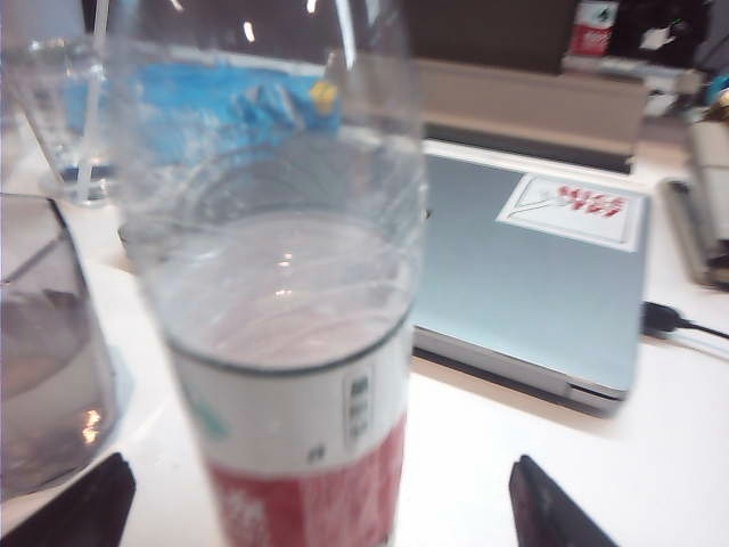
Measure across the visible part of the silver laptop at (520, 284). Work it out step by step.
True size ≈ 12.2 cm
Opposite edges: (424, 270), (640, 302)
Apparent size = √((640 − 424)² + (302 − 270)²) = 218 px
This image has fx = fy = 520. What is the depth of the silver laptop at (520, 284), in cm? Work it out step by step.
Distance = focal length × true size / apparent size = 520 × 12.2 / 218 = 29.1 cm
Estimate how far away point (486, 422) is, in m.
0.25
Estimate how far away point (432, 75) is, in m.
0.59
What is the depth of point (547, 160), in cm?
50.9
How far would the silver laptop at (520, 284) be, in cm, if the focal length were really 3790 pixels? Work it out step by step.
Distance = focal length × true size / apparent size = 3790 × 12.2 / 218 = 212.1 cm
